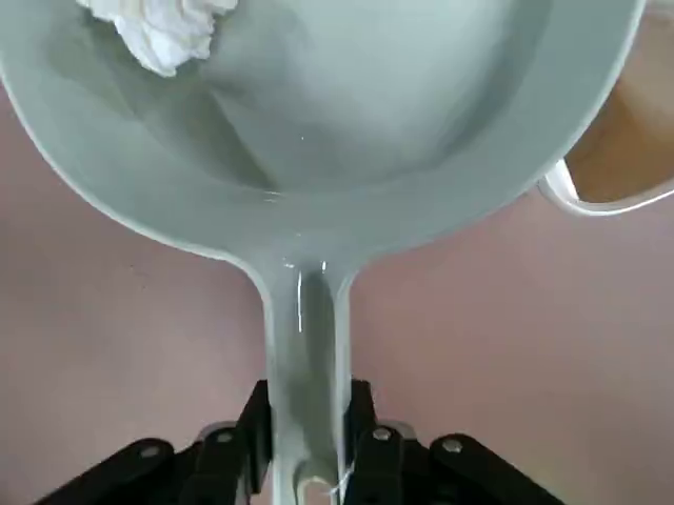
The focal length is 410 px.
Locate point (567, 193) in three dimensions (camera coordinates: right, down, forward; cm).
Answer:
(16.6, -4.5, 29.4)

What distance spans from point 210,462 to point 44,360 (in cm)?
57.2

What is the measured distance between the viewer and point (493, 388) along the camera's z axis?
1.574 feet

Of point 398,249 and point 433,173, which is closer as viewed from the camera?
point 398,249

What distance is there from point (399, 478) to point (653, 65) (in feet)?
1.222

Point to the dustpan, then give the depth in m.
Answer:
(348, 115), 0.173 m

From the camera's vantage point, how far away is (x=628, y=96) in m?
0.355

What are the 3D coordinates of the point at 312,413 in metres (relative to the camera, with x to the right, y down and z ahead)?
(-0.008, 0.051, 0.131)

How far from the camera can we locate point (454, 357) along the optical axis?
0.474m

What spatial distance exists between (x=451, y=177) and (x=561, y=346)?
387 millimetres

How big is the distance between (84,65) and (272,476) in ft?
0.568

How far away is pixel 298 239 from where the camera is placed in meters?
0.153

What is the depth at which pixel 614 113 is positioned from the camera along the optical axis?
372 mm

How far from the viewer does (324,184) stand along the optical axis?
0.586 feet

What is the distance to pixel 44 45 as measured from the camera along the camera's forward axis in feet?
0.504

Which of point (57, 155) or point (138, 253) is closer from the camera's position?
point (57, 155)

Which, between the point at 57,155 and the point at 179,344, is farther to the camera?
the point at 179,344

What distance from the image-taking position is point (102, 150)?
0.509 ft
